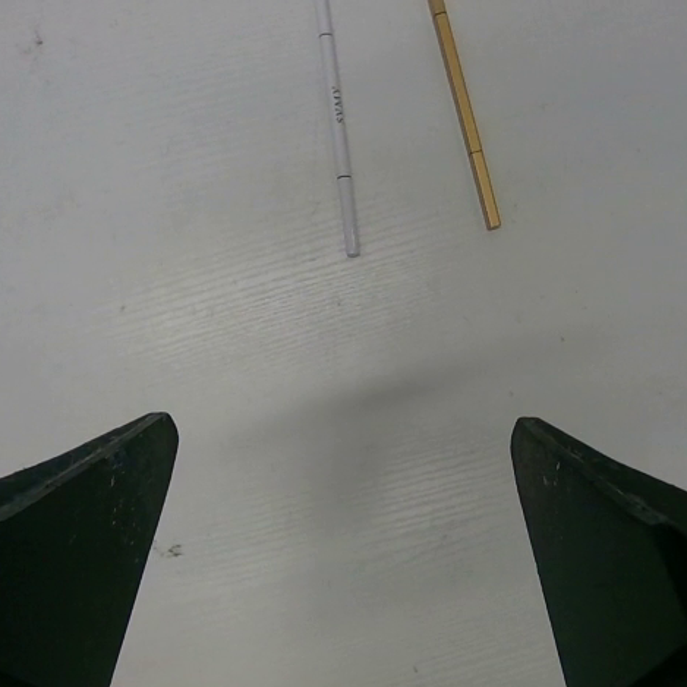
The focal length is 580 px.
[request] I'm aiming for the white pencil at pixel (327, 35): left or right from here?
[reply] left
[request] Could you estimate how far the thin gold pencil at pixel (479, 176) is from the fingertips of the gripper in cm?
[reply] 19.2 centimeters
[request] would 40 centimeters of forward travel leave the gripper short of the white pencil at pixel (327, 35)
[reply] nope
